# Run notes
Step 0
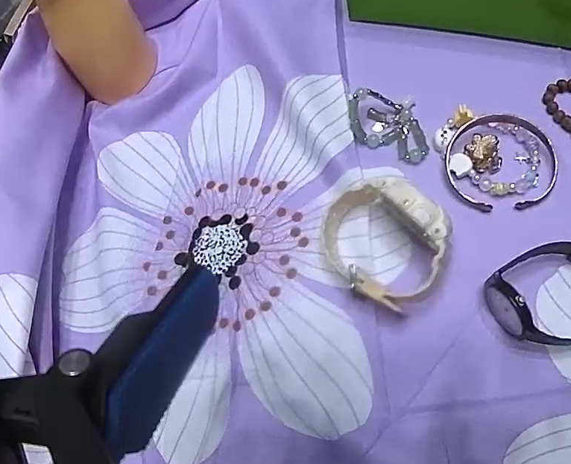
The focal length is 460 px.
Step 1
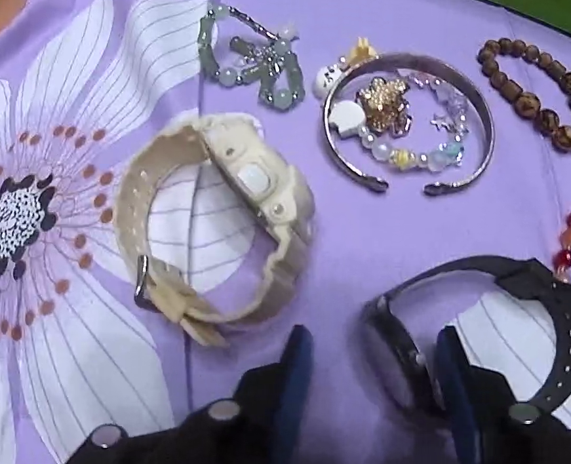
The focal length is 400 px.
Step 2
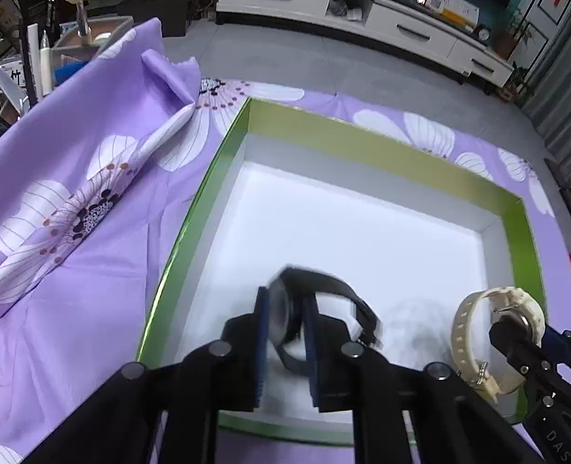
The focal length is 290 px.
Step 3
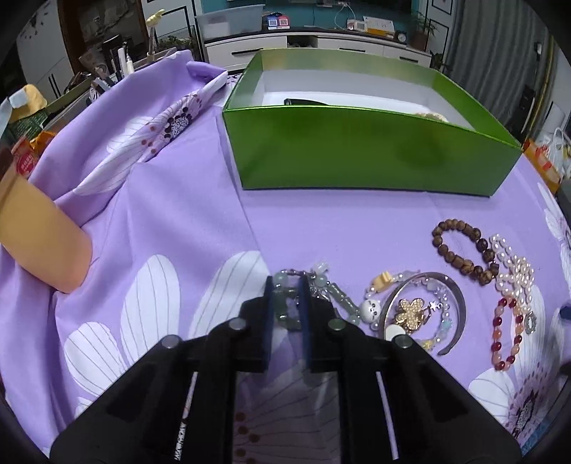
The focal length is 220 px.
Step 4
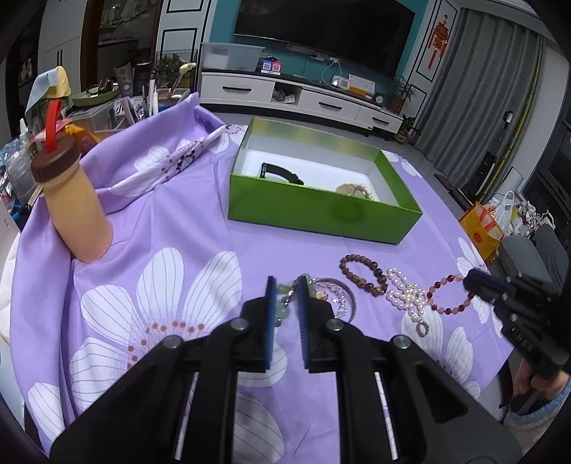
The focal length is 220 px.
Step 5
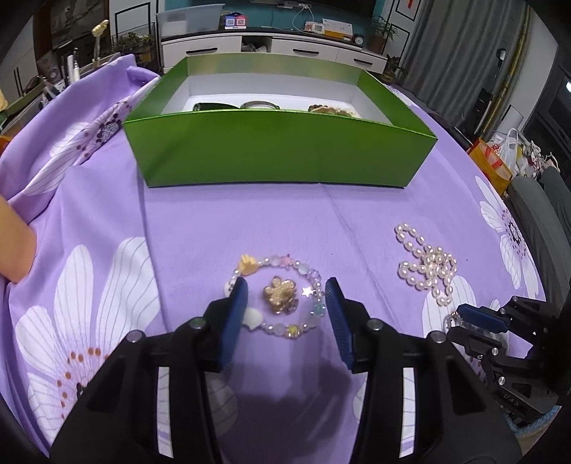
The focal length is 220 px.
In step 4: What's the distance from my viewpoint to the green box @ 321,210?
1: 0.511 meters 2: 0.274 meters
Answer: 2
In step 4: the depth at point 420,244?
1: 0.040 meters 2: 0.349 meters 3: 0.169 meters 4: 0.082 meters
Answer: 2
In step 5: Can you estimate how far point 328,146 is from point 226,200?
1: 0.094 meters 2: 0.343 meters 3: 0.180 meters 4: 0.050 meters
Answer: 1
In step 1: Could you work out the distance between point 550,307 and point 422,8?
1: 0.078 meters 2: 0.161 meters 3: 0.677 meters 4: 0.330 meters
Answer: 2
